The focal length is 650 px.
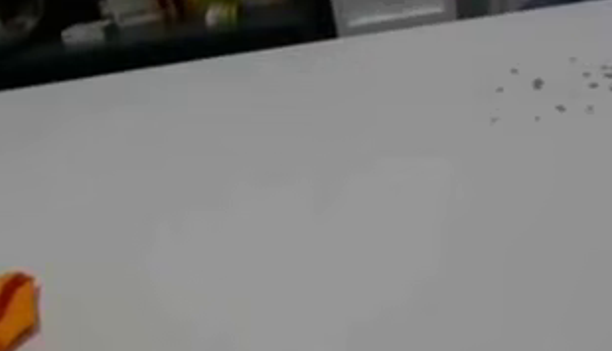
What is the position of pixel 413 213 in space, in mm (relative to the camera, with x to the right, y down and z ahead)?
(67, 24, 396)

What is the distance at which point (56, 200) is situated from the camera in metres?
0.512

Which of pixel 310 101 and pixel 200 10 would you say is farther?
pixel 200 10

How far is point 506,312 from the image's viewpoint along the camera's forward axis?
0.311m

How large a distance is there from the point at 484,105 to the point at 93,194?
0.990 feet

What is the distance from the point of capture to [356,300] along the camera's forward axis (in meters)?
0.344

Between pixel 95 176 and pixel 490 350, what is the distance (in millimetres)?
352

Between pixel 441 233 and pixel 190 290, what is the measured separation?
0.151m

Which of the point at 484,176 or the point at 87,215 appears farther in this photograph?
the point at 87,215

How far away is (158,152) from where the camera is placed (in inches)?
21.26

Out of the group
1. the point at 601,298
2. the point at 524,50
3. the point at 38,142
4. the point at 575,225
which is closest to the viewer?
the point at 601,298

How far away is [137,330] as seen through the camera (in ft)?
1.204

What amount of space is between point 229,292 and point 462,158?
179mm

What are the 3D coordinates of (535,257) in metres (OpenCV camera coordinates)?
(0.125, 0.044, 0.338)

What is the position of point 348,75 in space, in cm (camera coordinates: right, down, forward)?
(3.9, -8.6, 57.9)

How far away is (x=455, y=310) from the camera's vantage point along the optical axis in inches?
12.63

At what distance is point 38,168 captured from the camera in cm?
56.4

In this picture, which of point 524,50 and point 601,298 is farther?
point 524,50

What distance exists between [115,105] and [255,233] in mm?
280

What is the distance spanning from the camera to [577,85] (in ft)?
1.571

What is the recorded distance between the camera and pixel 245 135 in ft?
1.739

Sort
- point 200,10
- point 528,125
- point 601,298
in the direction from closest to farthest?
point 601,298 → point 528,125 → point 200,10

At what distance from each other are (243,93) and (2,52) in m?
1.614
